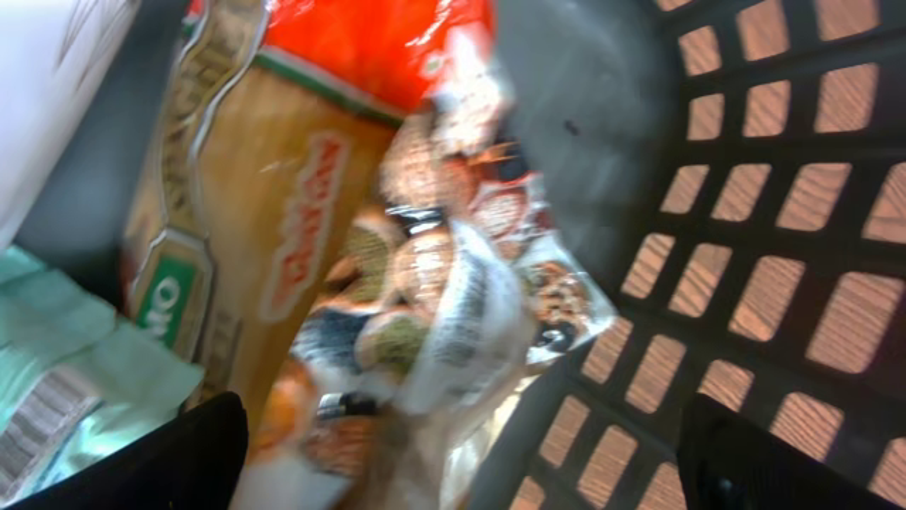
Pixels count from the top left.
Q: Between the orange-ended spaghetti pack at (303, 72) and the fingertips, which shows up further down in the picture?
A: The fingertips are further down in the picture.
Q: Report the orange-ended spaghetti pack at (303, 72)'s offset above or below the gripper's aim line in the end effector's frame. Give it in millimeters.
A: Go 63 mm up.
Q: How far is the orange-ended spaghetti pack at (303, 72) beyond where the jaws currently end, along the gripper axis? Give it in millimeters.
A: 45 mm forward.
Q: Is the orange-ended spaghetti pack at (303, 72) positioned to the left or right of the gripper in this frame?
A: Left for the orange-ended spaghetti pack at (303, 72).
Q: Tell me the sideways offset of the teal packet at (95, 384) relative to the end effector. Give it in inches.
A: Around 3.3 in left.
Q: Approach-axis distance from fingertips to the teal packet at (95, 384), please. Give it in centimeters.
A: About 1.1 cm.
